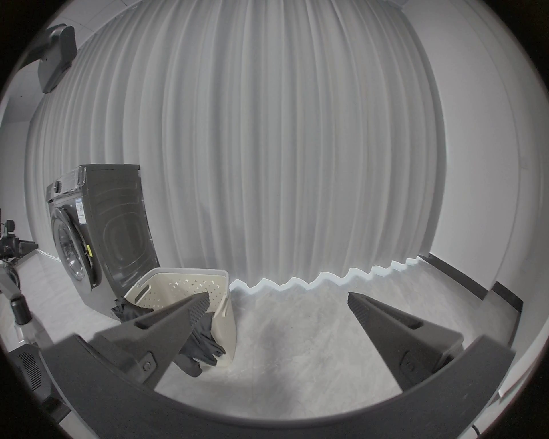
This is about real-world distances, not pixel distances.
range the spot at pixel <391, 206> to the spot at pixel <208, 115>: 125.9 centimetres
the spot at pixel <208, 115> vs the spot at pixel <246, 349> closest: the spot at pixel <246, 349>
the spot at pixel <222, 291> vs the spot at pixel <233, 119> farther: the spot at pixel <233, 119>
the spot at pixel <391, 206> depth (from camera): 87.7 centimetres
